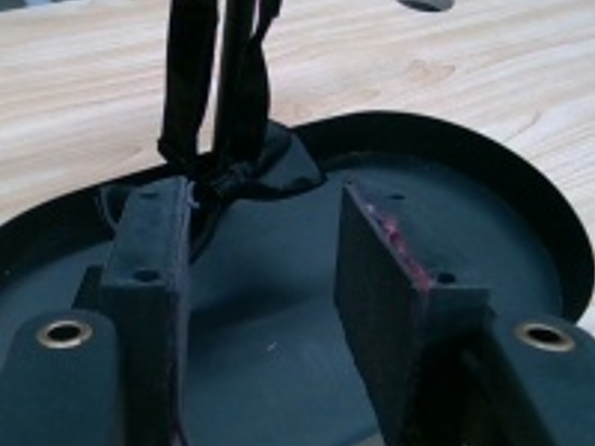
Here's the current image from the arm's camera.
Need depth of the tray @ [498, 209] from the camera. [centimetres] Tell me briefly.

Close to 36.6 centimeters.

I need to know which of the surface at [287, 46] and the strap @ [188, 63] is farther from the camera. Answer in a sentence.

The more distant is the surface at [287, 46].

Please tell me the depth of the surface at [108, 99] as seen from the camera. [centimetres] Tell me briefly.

38.4 centimeters from the camera.

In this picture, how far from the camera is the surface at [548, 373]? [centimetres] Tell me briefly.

Looks like 6.8 centimeters.

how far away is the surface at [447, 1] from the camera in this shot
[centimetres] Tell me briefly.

Approximately 52.5 centimeters.

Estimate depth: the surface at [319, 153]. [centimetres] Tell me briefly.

Close to 36.2 centimeters.

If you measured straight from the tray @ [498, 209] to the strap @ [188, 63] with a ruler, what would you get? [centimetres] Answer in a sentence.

I'd say 21.9 centimeters.

